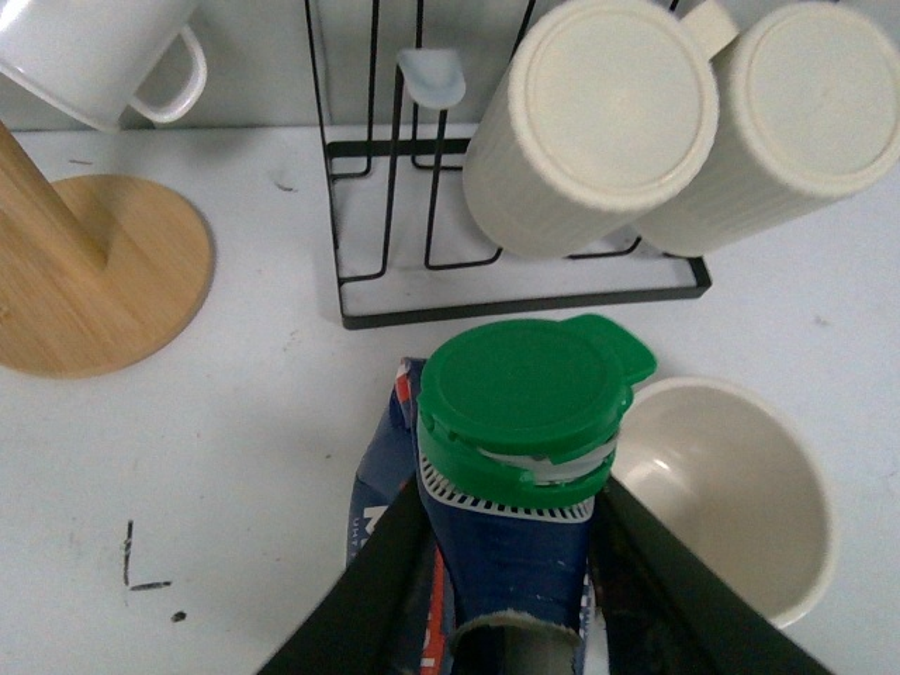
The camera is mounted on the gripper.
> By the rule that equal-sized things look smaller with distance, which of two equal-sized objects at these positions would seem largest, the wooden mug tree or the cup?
the cup
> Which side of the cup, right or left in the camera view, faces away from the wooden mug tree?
right
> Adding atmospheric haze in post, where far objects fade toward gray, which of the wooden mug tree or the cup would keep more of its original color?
the cup
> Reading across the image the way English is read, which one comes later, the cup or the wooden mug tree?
the cup
